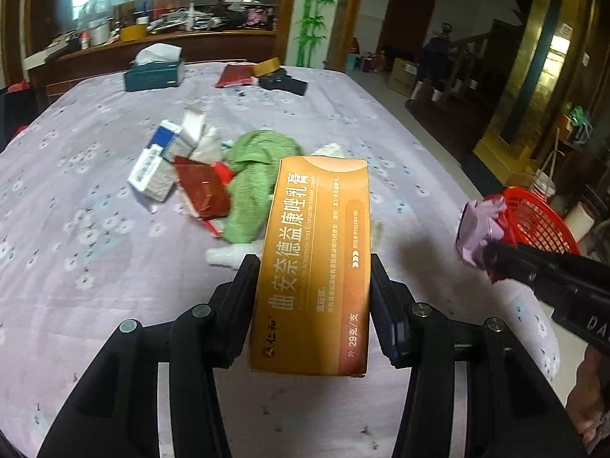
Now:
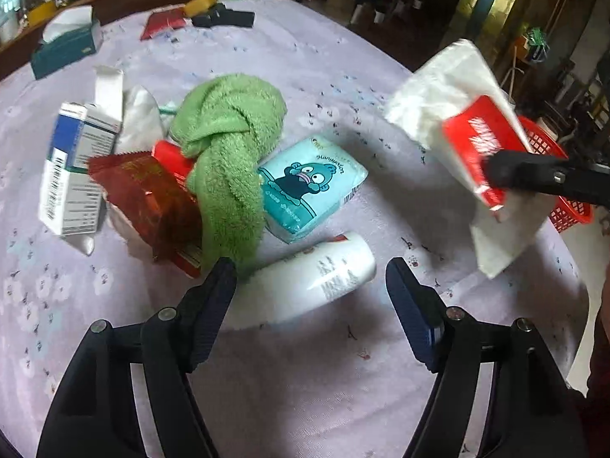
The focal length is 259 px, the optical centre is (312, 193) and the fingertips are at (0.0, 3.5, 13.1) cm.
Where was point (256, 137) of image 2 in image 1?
[273, 168]
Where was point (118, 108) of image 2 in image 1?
[197, 134]
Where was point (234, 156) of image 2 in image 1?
[258, 175]
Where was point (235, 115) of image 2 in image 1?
[263, 153]
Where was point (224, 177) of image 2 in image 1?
[250, 186]
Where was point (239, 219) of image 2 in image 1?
[252, 211]
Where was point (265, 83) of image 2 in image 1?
[288, 139]
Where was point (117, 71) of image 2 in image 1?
[201, 112]
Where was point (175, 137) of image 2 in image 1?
[228, 160]
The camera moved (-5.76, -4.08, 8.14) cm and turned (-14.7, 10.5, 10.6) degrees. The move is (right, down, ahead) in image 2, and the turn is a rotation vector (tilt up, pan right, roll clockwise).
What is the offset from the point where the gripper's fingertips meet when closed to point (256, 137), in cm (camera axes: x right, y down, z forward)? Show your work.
In image 1: (273, 168)
Lens distortion: small
Without the rotation = (273, 168) rotated by (14.7, -10.5, -10.6) degrees = (208, 108)
Parallax in x = 208 - 256 = -48 px
Pixels from centre = 208 - 312 = -104 px
Depth = (focal length · move right - pixels from centre · move ahead) / parallax = (259 · (-5.76) - (-104) · 8.14) / (-48) = (-1491.84 - (-846.56)) / (-48) = -645.28 / (-48) = 13.4 cm
Right of the camera = (x - centre x) · depth / focal length = (256 - 312) · 13.4 / 259 = -2.9 cm
Down from the camera = (y - centre y) · depth / focal length = (137 - 193) · 13.4 / 259 = -2.9 cm
Offset = (right, down, depth) - fingertips = (-2.9, -2.9, 13.4) - (0.0, 3.5, 13.1) = (-2.9, -6.4, 0.3) cm
Between the fingers? no
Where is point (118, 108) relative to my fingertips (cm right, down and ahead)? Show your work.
In image 1: (197, 134)
Lens distortion: too large to triangulate
Depth by eye ≈ 12.2 cm
Right of the camera ≈ -12.2 cm
Down from the camera ≈ -5.3 cm
Offset = (right, down, depth) - fingertips = (-12.2, -5.3, 12.2) - (0.0, 3.5, 13.1) = (-12.2, -8.8, -0.9) cm
Between the fingers? no
